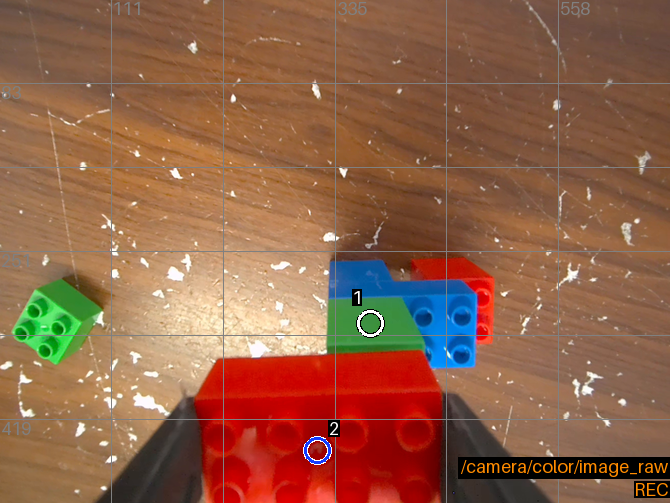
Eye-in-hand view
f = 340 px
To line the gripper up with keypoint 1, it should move 2.1 cm to the right and 0.4 cm up.
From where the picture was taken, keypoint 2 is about 8.3 cm away.
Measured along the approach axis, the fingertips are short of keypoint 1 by 3.2 cm.
